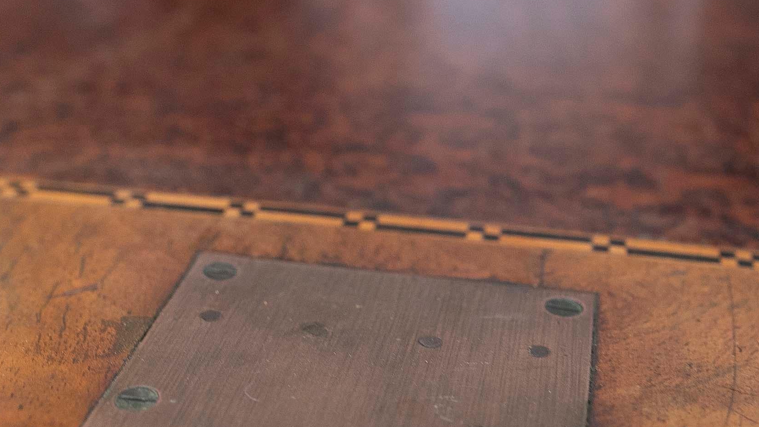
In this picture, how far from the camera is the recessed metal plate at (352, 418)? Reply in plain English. It's roughly 19.4 cm from the lens.
